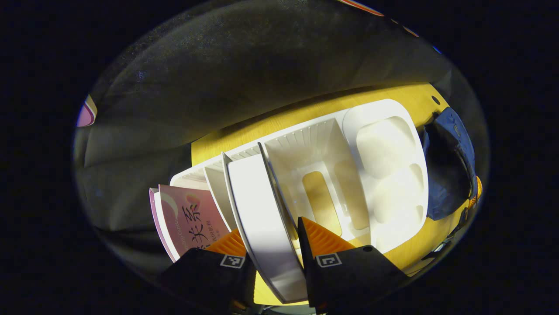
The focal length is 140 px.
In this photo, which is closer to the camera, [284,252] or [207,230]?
[284,252]

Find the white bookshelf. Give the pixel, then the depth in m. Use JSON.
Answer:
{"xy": [331, 175], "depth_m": 0.276}

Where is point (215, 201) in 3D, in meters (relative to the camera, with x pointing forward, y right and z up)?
(0.124, -0.065, -0.045)

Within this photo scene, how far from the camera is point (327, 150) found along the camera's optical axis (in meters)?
0.225

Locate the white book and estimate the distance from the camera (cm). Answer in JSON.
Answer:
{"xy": [262, 218], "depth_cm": 9.1}

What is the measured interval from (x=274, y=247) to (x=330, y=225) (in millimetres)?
235

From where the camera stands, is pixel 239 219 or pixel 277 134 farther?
pixel 277 134

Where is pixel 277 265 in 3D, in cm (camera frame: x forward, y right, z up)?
(7.5, -0.2, -8.6)

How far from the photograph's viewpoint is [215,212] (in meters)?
0.155

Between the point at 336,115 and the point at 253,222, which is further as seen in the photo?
the point at 336,115

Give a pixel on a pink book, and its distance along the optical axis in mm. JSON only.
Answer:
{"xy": [192, 223], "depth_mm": 110}

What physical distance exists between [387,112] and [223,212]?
22.2 centimetres

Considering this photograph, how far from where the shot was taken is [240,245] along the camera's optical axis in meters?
0.084

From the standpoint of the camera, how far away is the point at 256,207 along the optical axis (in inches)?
3.70

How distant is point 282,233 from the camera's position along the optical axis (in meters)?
0.085

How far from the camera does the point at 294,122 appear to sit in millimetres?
308

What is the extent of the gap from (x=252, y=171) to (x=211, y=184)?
0.061 meters

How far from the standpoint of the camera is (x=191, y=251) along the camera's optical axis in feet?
0.191

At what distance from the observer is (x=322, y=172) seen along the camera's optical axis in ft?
0.946

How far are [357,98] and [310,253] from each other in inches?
14.09
